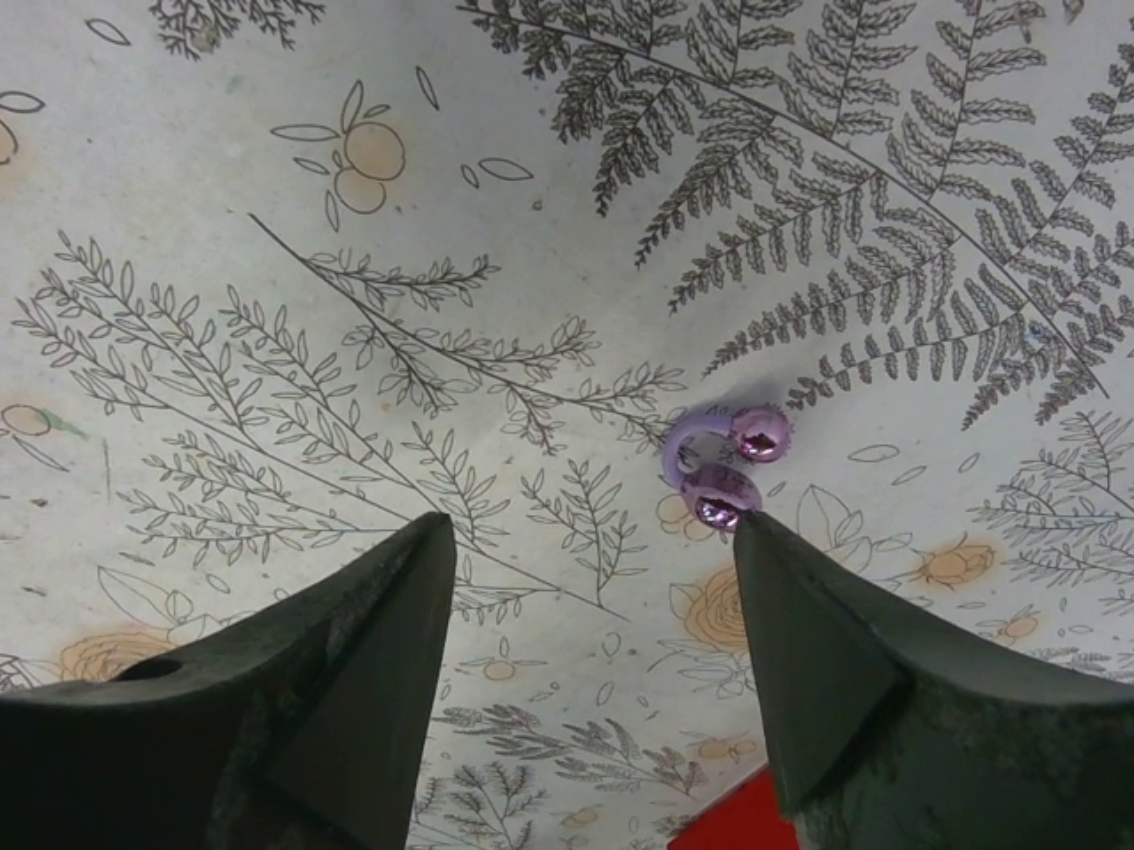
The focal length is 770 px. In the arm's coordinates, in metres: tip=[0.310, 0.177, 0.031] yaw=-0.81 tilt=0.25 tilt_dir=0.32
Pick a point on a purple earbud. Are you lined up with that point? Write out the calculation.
Purple earbud: pixel (718, 491)
Spot straight below the gripper: (580, 439)
Gap right in the picture: about 0.030 m
Gap up in the picture: about -0.011 m
Picture right, in the arm's axes = (cos(yaw), sin(yaw)) = (cos(-0.81), sin(-0.81)) = (0.689, -0.724)
Picture up, in the arm's axes = (-sin(yaw), cos(yaw)) = (0.724, 0.689)
Move = gap right * picture right + gap up * picture up = 0.030 * (0.689, -0.724) + (-0.011) * (0.724, 0.689) = (0.013, -0.029) m
New position = tip + move = (0.310, 0.177) + (0.013, -0.029) = (0.323, 0.148) m
Length of the move = sqrt(0.013^2 + (-0.029)^2) = 0.032 m
Lined up (within 0.02 m)? 0.032 >= 0.02, so no
